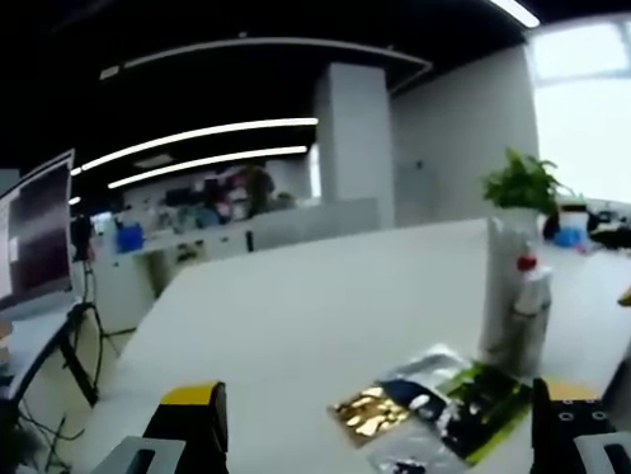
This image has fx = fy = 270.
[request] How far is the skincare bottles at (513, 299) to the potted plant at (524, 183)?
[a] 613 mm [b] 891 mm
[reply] [b] 891 mm
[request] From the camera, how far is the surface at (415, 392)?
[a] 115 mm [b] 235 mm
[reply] [b] 235 mm
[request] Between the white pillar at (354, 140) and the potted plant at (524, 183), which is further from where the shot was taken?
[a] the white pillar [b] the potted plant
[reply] [a] the white pillar
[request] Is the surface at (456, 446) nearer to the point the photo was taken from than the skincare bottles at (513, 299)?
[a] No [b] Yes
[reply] [b] Yes
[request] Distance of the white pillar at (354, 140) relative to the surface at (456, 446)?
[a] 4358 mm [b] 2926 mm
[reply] [b] 2926 mm
